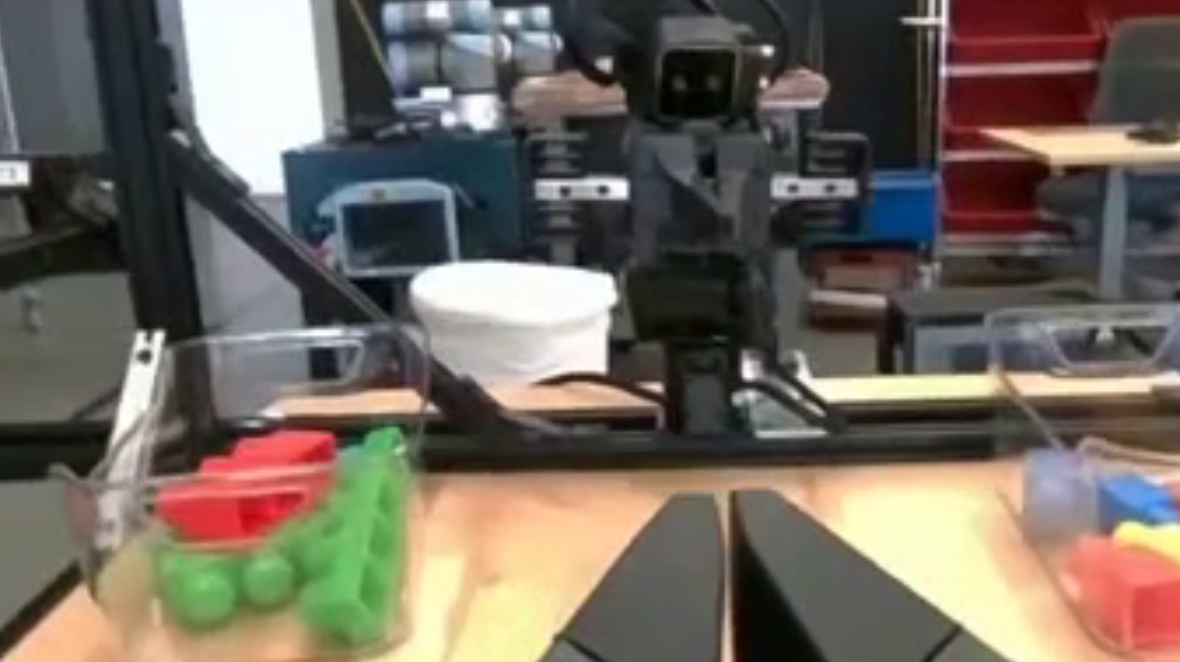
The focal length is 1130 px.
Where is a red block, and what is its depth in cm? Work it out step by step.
Position in the image: (1136, 586)
Endpoints: (1130, 548), (1130, 649)
Size in the image = 649 − 548 = 101 px
Actual size ≈ 4.7 cm
Distance = focal length × actual size / size in the image = 1130 × 4.7 / 101 = 52.6 cm
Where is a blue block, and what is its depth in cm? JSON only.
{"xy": [1136, 499], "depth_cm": 51.4}
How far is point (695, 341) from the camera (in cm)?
75.5
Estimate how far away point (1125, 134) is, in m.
3.490
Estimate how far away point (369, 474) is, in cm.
58.5
